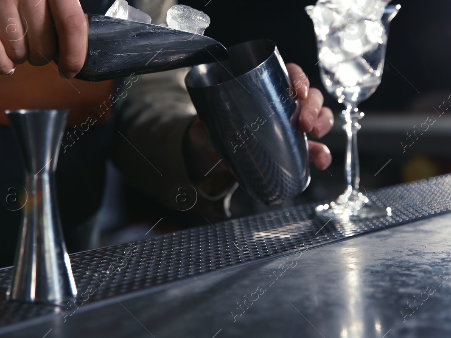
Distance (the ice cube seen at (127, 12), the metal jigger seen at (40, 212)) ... 7.8in
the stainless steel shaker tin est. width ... 3.3in
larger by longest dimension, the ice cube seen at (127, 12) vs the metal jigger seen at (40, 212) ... the metal jigger
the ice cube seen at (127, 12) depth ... 25.8in
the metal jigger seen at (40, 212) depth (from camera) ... 21.0in
